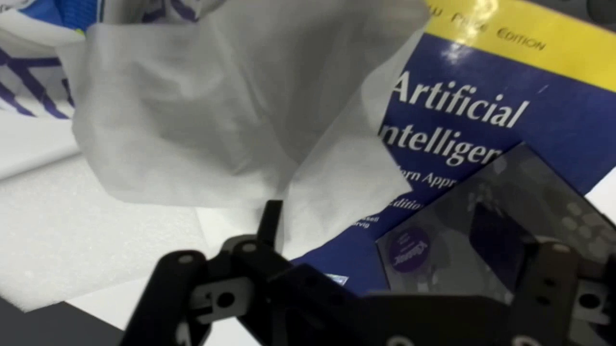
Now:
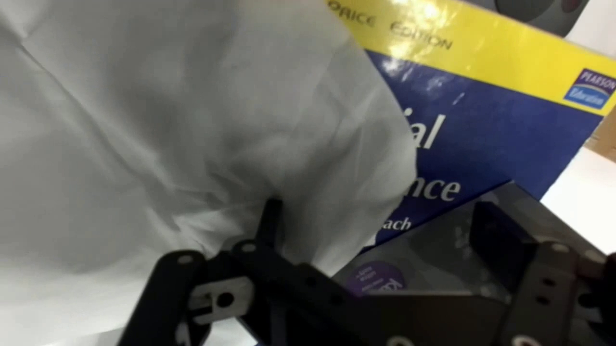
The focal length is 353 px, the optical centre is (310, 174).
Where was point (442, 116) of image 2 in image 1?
[527, 102]
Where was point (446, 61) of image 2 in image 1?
[536, 58]
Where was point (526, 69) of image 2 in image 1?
[605, 68]
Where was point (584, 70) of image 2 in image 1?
out of view
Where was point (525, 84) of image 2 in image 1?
[602, 80]
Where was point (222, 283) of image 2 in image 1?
on the gripper
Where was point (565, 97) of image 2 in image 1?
out of view
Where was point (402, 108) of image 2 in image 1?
[495, 94]
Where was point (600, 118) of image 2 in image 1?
out of view
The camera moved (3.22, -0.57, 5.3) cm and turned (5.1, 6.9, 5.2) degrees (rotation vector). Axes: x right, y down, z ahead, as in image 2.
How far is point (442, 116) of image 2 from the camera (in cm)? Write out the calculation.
In image 1: (527, 102)
Lens distortion: small
Corrected for the turn = (527, 102) rotated by (-5.1, -6.9, -5.2) degrees = (464, 122)
Disparity in x = 464 - 442 = 22 px
Pixels from centre = 464 - 310 = 154 px
Depth = (focal length * move right - pixels from centre * move ahead) / disparity = (353 * 3.22 - 154 * 5.3) / 22 = (1136.66 - 816.2) / 22 = 320.46 / 22 = 14.6 cm
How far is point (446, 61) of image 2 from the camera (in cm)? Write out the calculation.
In image 1: (536, 58)
Lens distortion: small
Corrected for the turn = (536, 58) rotated by (-5.1, -6.9, -5.2) degrees = (467, 82)
Disparity in x = 467 - 446 = 21 px
Pixels from centre = 467 - 310 = 157 px
Depth = (focal length * move right - pixels from centre * move ahead) / disparity = (353 * 3.22 - 157 * 5.3) / 21 = (1136.66 - 832.1) / 21 = 304.56 / 21 = 14.5 cm
